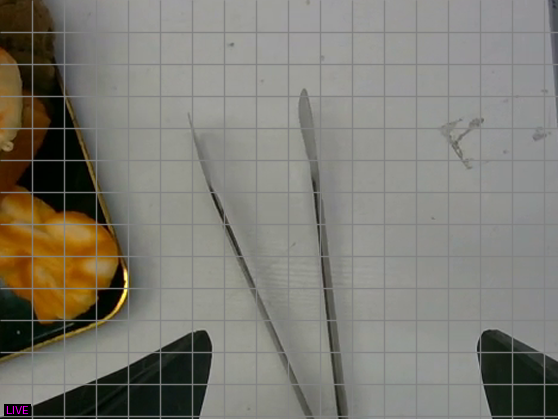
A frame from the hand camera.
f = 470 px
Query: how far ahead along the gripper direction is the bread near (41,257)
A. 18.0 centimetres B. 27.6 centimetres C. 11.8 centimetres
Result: C
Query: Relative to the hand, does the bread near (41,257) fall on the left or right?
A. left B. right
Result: A
